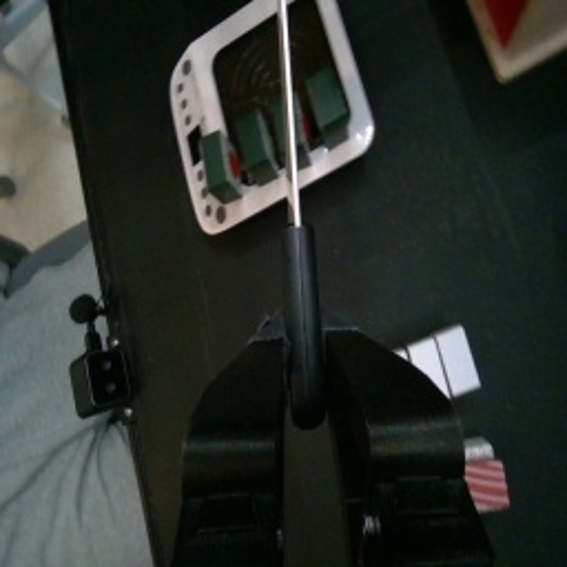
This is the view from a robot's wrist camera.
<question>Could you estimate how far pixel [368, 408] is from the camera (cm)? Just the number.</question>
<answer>7.8</answer>
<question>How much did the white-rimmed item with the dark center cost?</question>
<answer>Can't tell from the photo.</answer>
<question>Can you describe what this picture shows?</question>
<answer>A black gripper holds a black-handled metal tool over a dark table, with green blocks on a white-rimmed item ahead and some white and red-striped pieces to the right.</answer>
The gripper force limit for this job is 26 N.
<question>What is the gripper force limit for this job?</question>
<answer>The gripper force limit is 26 N.</answer>
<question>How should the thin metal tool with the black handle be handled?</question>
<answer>Hold it firmly by its black handle and keep clear of the metal part in case it is sharp.</answer>
